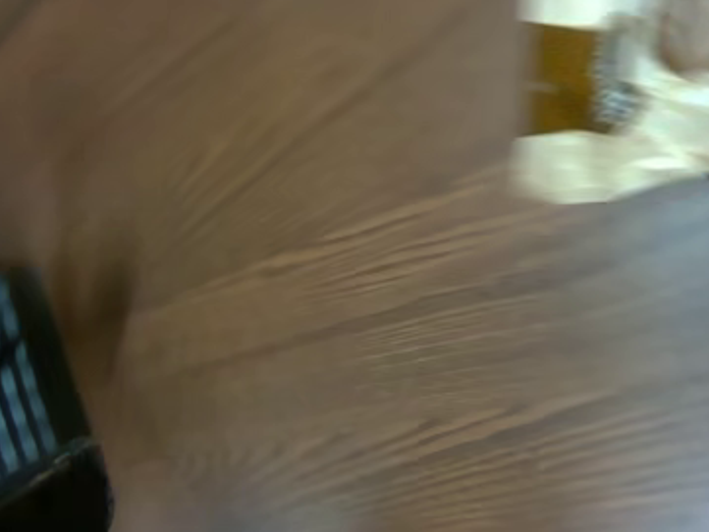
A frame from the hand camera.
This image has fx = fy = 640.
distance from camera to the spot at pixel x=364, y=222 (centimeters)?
50.2 centimeters
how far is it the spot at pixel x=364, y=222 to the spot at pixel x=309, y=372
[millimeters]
151 millimeters
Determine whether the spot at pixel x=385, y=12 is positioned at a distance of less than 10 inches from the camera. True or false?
false
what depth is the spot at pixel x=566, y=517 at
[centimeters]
43.6 centimeters
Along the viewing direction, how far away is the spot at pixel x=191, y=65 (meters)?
0.597 meters
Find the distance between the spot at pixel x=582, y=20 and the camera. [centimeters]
33.1 centimeters
